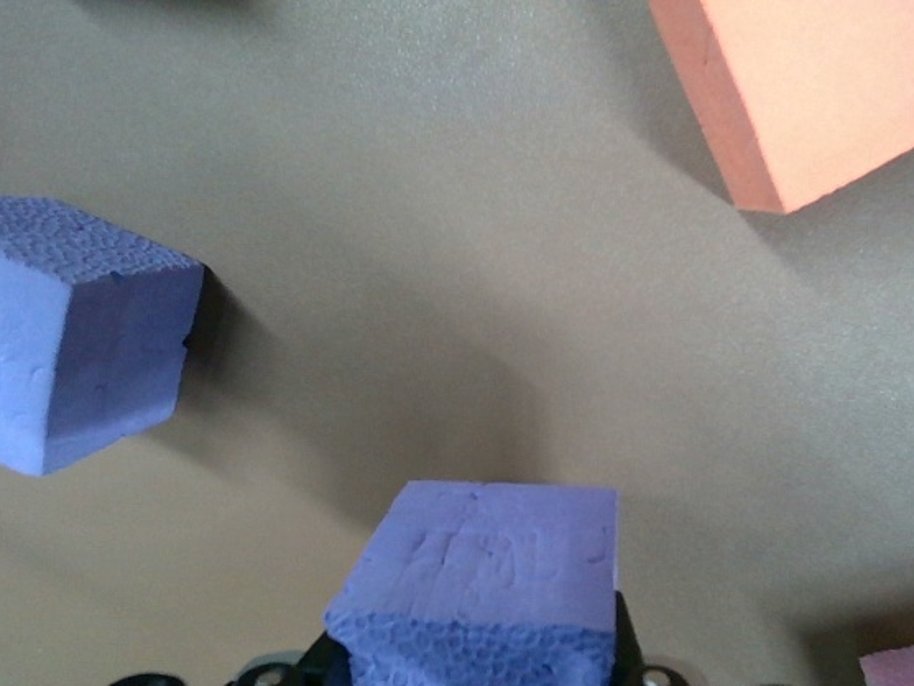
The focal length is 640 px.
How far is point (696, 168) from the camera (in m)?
0.186
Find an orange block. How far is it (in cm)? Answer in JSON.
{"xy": [809, 91], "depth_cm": 12.6}
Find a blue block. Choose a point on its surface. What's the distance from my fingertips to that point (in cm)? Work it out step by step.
Where the fingertips would meet: at (487, 643), depth ≈ 16.4 cm
Blue block: at (97, 303), depth ≈ 16.9 cm
Forward = object depth − fingertip depth = 16.9 − 16.4 = 0.5 cm
Right of the fingertips ≈ -10.5 cm
Down from the fingertips ≈ -8.9 cm
Straight-line distance = √(forward² + right² + down²) = √(0.5² + (-10.5)² + (-8.9)²) = 13.8 cm
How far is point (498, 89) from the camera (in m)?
0.186
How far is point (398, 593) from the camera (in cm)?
13.3
